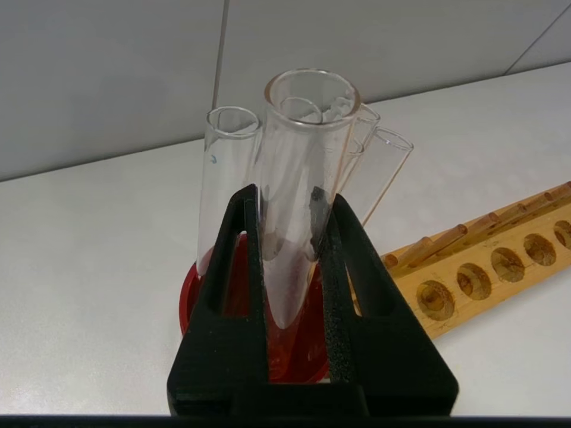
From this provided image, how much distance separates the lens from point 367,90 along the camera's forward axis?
39.5 centimetres

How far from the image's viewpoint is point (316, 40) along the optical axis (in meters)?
0.300

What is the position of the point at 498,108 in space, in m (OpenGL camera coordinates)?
(0.244, 0.122, -0.462)

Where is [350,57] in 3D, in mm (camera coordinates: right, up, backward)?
(56, 136, -337)

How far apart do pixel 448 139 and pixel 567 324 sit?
19.6cm

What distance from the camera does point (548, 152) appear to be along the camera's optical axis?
17.41 inches

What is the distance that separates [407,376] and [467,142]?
15.82 inches

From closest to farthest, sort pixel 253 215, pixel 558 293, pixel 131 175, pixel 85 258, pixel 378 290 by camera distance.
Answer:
pixel 378 290 < pixel 253 215 < pixel 85 258 < pixel 131 175 < pixel 558 293

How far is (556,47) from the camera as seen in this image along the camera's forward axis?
500 millimetres

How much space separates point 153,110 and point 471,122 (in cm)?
34.1

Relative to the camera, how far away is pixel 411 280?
0.709 ft

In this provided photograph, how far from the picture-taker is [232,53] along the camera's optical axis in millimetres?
272

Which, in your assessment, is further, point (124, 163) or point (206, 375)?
point (124, 163)

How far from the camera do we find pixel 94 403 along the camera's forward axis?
0.736ft

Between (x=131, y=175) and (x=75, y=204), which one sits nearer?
(x=75, y=204)

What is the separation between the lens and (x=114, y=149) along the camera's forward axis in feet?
0.990

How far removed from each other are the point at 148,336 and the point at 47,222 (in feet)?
0.377

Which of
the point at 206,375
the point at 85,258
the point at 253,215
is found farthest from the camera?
the point at 85,258

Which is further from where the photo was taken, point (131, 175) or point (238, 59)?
point (131, 175)

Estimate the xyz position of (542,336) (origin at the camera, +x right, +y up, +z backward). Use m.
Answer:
(0.206, -0.098, -0.326)

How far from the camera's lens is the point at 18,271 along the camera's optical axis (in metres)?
0.247

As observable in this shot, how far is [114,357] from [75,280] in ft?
0.198

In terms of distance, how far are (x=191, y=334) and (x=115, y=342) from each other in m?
0.199
